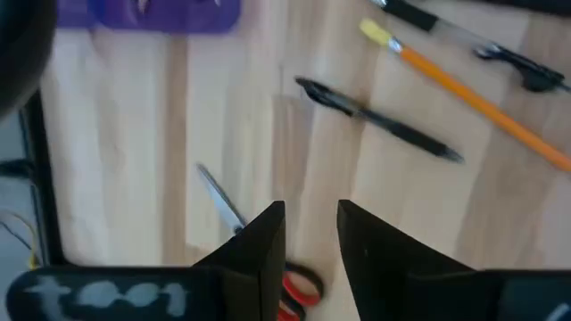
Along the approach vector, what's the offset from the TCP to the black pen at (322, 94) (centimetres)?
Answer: 13.9
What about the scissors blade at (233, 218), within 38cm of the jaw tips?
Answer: yes
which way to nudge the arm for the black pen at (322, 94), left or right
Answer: right
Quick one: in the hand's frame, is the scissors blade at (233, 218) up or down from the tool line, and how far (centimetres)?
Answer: down: 9.9
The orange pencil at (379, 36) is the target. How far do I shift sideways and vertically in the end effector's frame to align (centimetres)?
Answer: right: 5.6, then up: 7.1
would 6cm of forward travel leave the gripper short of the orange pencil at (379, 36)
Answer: yes
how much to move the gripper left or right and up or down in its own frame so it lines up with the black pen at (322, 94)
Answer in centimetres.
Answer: right: 1.7, then up: 2.8
